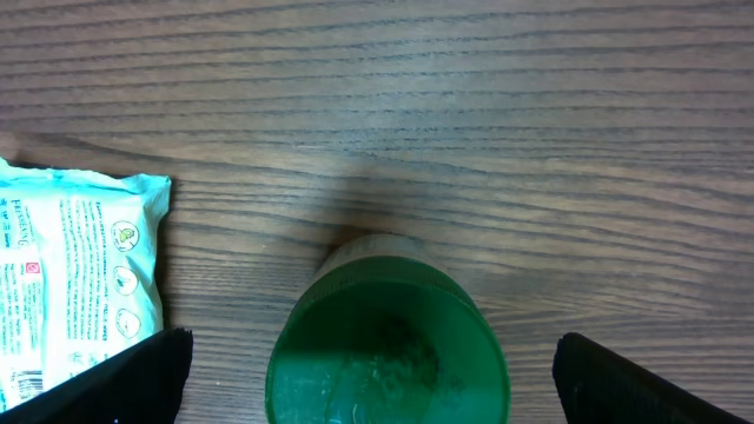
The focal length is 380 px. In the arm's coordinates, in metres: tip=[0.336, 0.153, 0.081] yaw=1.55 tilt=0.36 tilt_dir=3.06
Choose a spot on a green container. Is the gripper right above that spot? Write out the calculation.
Green container: pixel (389, 353)
Spot straight below the gripper: (372, 350)
Gap right in the image ≈ 0.003 m
Gap up in the image ≈ 0.002 m
Image right, in the arm's axes = (cos(yaw), sin(yaw)) = (cos(1.55), sin(1.55)) = (0.021, 1.000)
Image up, in the arm's axes = (-sin(yaw), cos(yaw)) = (-1.000, 0.021)
Move = gap right × image right + gap up × image up = 0.003 × (0.021, 1.000) + 0.002 × (-1.000, 0.021) = (-0.002, 0.003) m
Target = tip + move = (0.336, 0.153) + (-0.002, 0.003) = (0.334, 0.156) m
Length of the move = √((-0.002)² + 0.003²) = 0.004 m
Lined up (within 0.02 m)? 0.004 < 0.02, so yes
